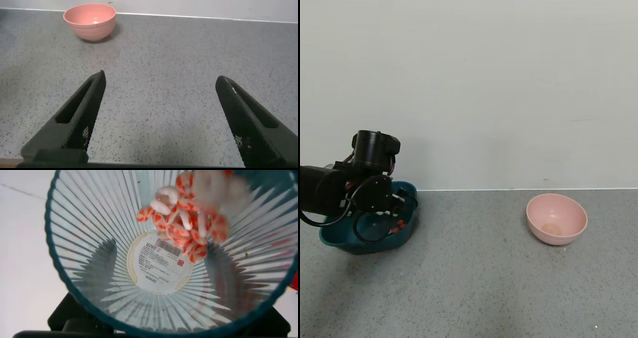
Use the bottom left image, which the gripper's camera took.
Find out if pixel (29, 248) is farther than 10 centimeters from the camera
Answer: yes
What is the depth value of pixel (21, 223)? A rough figure will do.
Answer: 19 centimeters
please estimate depth for pixel (18, 227)
A rough figure will do.
Answer: 19 centimeters
Kindly provide the distance between pixel (21, 223) and pixel (38, 188). A rough figure will do.
Answer: 5 centimeters
Calculate the distance from pixel (28, 180) to pixel (26, 238). A rough figure will do.
Answer: 7 centimeters
How far from the camera would you say pixel (38, 188) is? A rough figure will do.
Answer: 19 centimeters
